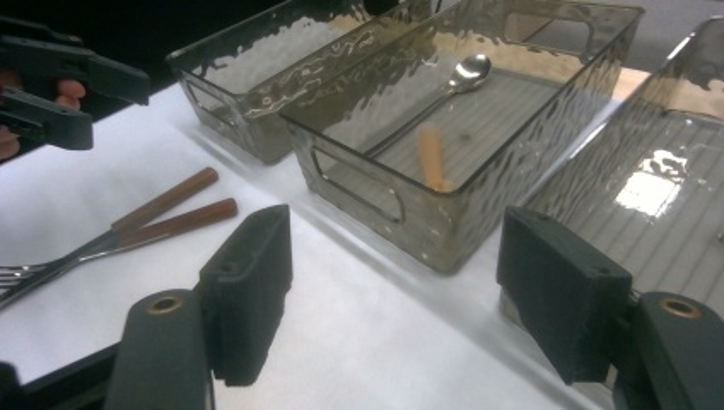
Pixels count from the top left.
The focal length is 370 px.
For this image, determine the depth of point (583, 87). 26.0 cm
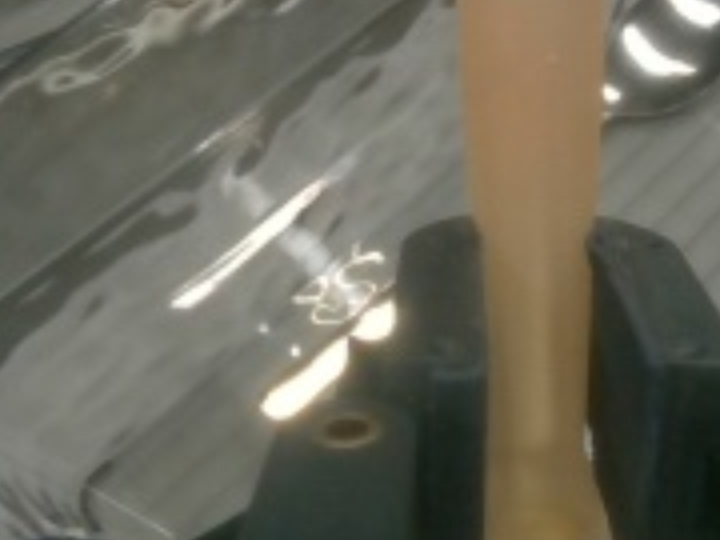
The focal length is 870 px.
For this image, determine the depth of point (174, 210). 18.5 cm
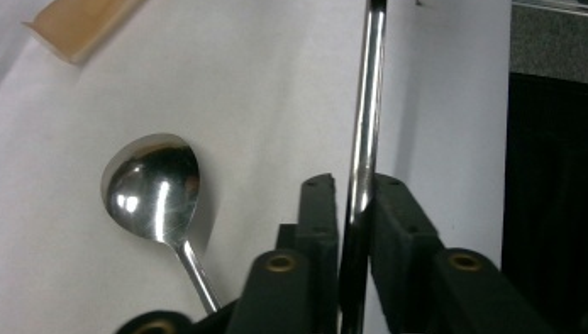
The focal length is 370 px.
For this image, determine the depth of point (532, 14). 103.8 cm
